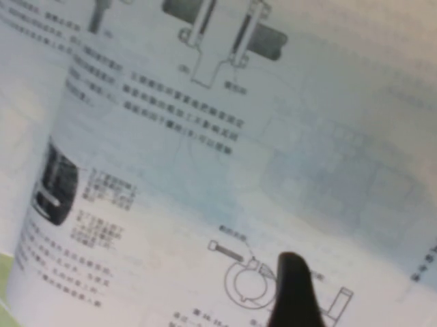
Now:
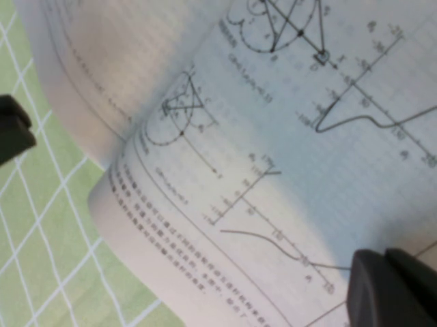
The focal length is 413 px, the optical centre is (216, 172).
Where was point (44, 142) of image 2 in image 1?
out of view
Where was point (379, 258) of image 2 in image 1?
on the gripper
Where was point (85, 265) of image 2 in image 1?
out of view
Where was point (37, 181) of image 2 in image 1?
out of view
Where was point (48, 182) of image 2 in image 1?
out of view
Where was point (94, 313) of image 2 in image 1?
out of view
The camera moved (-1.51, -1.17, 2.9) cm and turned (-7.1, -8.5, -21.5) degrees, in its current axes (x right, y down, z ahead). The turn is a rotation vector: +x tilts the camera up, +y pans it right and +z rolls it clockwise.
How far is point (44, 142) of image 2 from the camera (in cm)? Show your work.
Same point in image 1: out of view, so can't triangulate
Depth ≈ 27.4 cm
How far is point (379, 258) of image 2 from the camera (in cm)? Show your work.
Same point in image 1: it moves with the camera, so can't triangulate
Depth ≈ 10.9 cm
